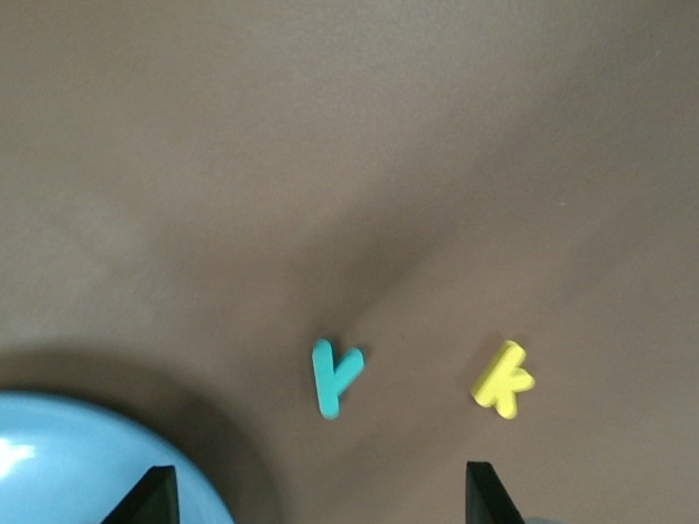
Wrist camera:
What's the offset between my fingertips and the blue plate seen at x=38, y=486, per axis of my own frame, in centimetres? Use a full sentence. Answer: In the tool frame, the blue plate seen at x=38, y=486 is offset from the fingertips by 13.6 cm left, 3.4 cm down and 5.6 cm forward.
